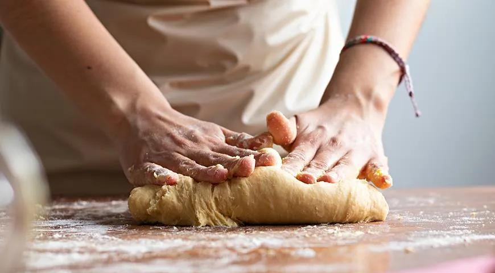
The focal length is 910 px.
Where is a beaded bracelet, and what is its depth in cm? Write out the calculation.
Position in the image: (395, 58)
Edges: (361, 35), (420, 114)
Size in pixels = √((420 − 361)² + (114 − 35)²) = 99 px
True size ≈ 10.0 cm
Distance = focal length × true size ÷ size in pixels = 910 × 10.0 ÷ 99 = 91.9 cm
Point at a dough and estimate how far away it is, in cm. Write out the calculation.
Position in the image: (258, 201)
Edges: (128, 203), (385, 201)
Size in pixels = √((385 − 128)² + (203 − 201)²) = 257 px
True size ≈ 20.9 cm
Distance = focal length × true size ÷ size in pixels = 910 × 20.9 ÷ 257 = 74.0 cm
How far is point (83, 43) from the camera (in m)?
0.824
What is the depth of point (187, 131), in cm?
79.5
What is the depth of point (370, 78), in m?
0.891
